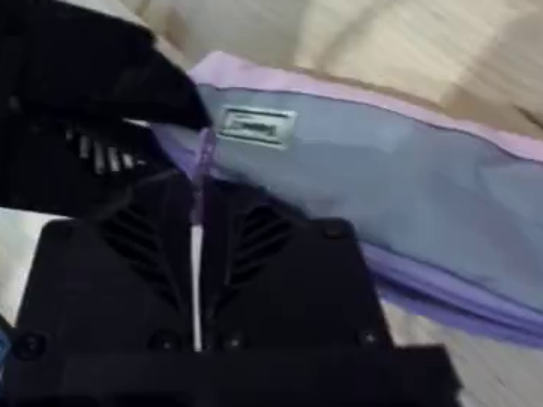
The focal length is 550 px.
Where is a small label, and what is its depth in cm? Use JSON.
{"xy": [257, 125], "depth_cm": 26.0}
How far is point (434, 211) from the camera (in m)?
0.209
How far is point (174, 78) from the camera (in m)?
0.240
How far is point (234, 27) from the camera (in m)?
0.318
